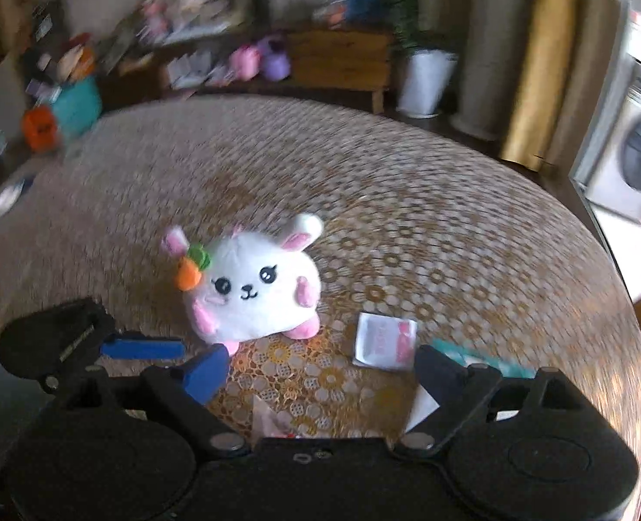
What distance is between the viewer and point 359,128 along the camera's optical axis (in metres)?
0.521

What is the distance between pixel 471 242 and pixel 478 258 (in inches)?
0.94

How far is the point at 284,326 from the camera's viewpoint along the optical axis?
0.243 m

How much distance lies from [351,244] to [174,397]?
0.289 metres

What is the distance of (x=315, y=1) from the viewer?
1376 mm

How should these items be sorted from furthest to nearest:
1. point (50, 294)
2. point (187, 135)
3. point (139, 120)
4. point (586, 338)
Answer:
point (139, 120)
point (187, 135)
point (50, 294)
point (586, 338)

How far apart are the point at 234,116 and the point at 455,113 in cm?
143.4

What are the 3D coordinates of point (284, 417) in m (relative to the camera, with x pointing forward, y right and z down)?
(0.229, -0.029, 0.121)

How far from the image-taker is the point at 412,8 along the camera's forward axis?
1219mm

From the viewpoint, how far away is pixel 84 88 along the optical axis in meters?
0.548

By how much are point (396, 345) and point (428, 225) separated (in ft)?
0.540

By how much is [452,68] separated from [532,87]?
50.1 centimetres

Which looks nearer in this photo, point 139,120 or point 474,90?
point 139,120

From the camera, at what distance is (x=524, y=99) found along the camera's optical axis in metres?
1.071

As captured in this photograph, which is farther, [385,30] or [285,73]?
[285,73]

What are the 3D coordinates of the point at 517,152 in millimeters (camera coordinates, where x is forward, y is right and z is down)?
(1267, 927, -524)

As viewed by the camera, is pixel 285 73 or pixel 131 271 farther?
pixel 285 73

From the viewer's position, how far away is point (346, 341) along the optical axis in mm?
271

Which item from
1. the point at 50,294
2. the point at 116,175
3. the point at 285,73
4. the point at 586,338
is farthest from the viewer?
the point at 285,73

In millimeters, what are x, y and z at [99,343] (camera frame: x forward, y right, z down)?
(153, -131, 47)

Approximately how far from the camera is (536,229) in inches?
14.14

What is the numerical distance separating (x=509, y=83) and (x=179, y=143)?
4.761 ft

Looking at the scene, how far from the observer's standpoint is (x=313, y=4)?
1.393 metres
